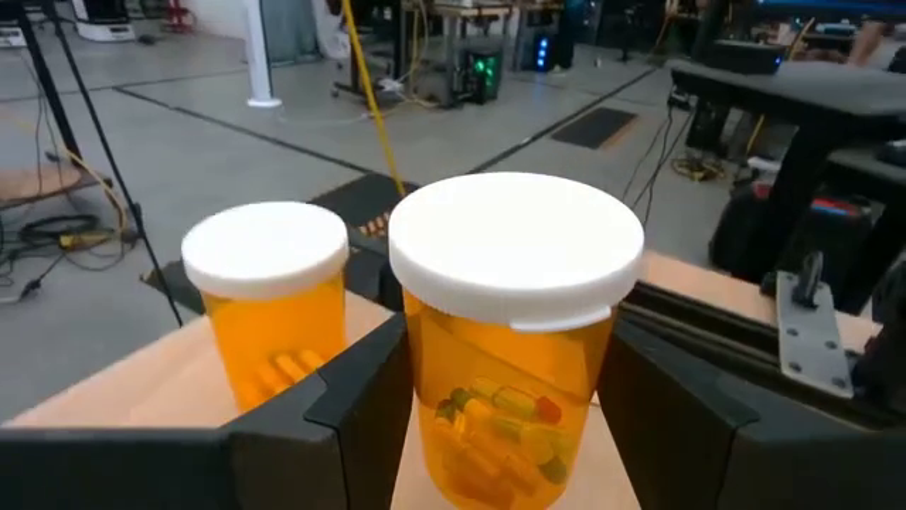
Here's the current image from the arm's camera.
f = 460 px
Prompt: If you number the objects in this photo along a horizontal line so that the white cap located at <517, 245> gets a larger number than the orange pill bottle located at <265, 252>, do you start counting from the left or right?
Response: Left.

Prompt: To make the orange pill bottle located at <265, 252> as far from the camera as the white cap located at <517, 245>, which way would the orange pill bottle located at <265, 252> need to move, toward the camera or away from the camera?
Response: Toward the camera.

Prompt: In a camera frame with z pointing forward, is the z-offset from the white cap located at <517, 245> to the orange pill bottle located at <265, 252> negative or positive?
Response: Positive.

